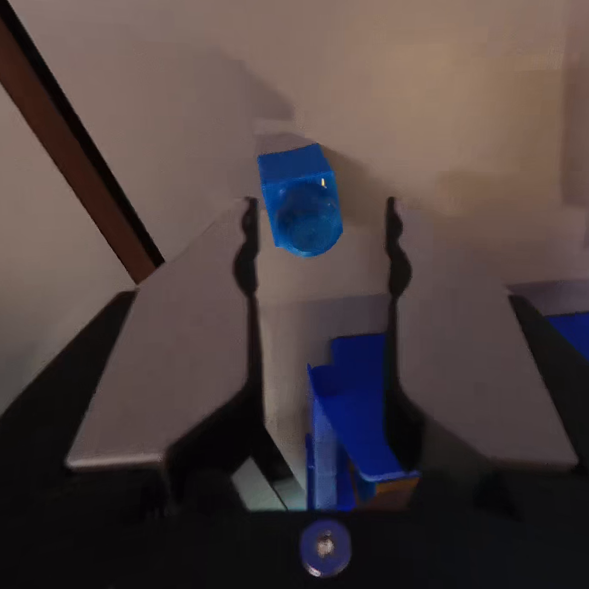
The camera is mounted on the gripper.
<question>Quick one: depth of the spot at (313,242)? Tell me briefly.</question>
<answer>The spot at (313,242) sits 17.3 cm from the camera.</answer>
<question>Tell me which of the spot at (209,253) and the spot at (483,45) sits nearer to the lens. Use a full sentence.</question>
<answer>The nearer to the camera, of the spot at (209,253) and the spot at (483,45), is the spot at (209,253).</answer>
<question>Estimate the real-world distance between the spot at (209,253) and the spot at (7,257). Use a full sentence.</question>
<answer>The spot at (7,257) lies at a distance from the spot at (209,253) of about 17.3 cm.</answer>
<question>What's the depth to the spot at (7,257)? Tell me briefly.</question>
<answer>The depth at the spot at (7,257) is 23.0 cm.</answer>
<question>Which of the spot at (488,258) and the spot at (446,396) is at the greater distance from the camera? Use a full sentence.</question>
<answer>Of the pair the spot at (488,258) and the spot at (446,396), the one farther out is the spot at (488,258).</answer>
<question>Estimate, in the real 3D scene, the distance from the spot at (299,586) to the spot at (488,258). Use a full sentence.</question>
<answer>The distance separating the spot at (299,586) and the spot at (488,258) is roughly 24.3 cm.</answer>
